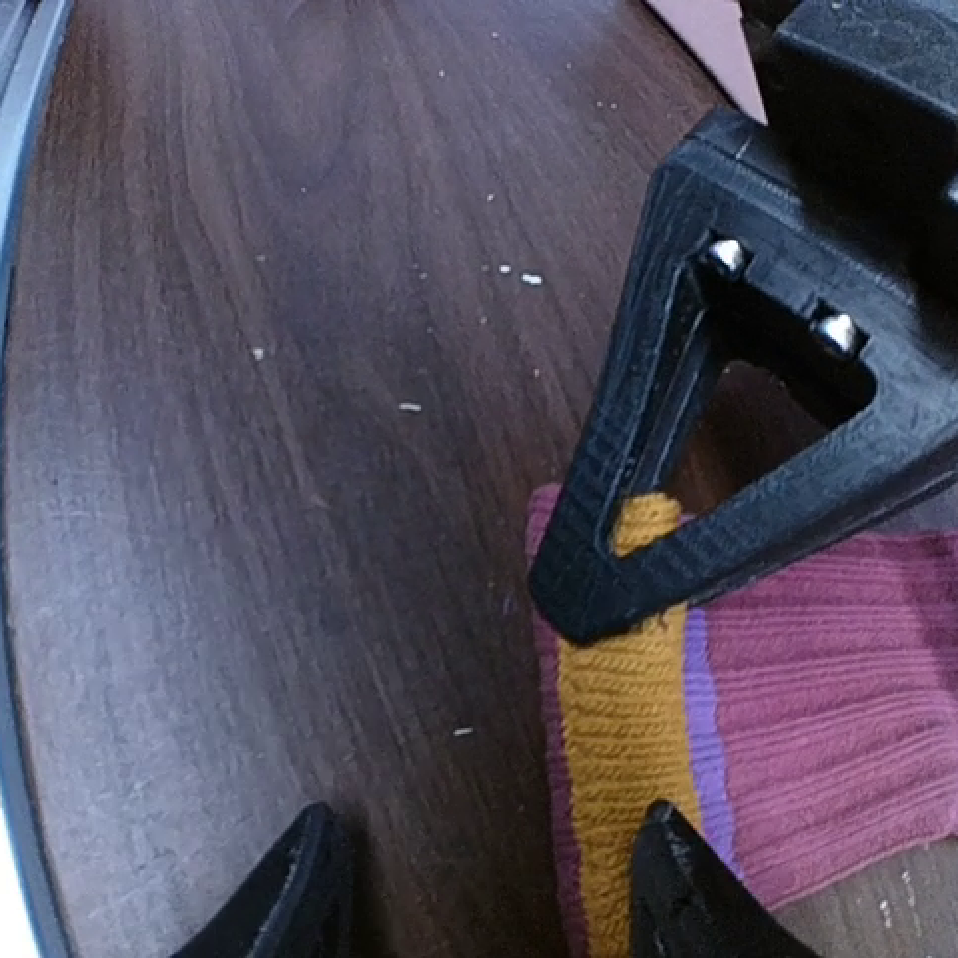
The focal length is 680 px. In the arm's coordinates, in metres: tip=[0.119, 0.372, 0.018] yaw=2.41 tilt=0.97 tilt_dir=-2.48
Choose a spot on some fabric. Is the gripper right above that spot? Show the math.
Fabric: pixel (893, 697)
Spot straight below the gripper: (474, 837)
Offset right in the picture ≈ 0.095 m
Offset up in the picture ≈ 0.021 m
Picture right, in the arm's axes = (cos(yaw), sin(yaw)) = (cos(2.41), sin(2.41)) = (-0.744, 0.668)
Picture up, in the arm's axes = (-sin(yaw), cos(yaw)) = (-0.668, -0.744)
Move = offset right × picture right + offset up × picture up = 0.095 × (-0.744, 0.668) + 0.021 × (-0.668, -0.744) = (-0.085, 0.048) m
New position = tip + move = (0.119, 0.372) + (-0.085, 0.048) = (0.034, 0.420) m
Distance to move = √((-0.085)² + 0.048²) = 0.098 m
Lined up (within 0.02 m)? 0.098 ≥ 0.02, so no
